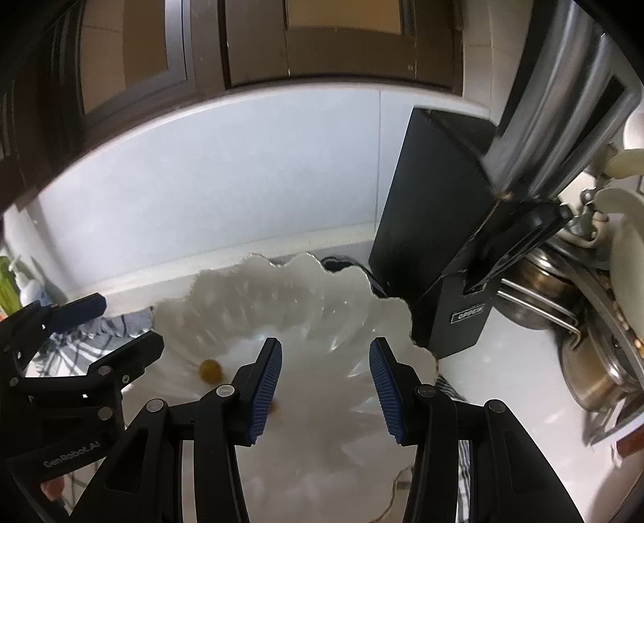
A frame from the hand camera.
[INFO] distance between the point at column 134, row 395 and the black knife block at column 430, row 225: 299 millimeters.
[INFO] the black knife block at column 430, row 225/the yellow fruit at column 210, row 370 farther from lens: The yellow fruit.
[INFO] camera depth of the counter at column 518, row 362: 225 millimeters.
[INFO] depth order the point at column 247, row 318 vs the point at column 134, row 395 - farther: The point at column 247, row 318.
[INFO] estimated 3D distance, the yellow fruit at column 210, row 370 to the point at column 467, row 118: 325 millimeters.
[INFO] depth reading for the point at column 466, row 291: 189 millimeters.
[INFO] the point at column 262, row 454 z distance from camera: 174 millimeters.
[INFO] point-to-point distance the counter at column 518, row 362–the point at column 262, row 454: 304 millimeters.
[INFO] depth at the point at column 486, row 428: 54 millimeters.
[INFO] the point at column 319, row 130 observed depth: 244 millimeters.
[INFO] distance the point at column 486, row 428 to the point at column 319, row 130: 290 millimeters.
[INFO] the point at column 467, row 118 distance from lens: 146 millimeters.
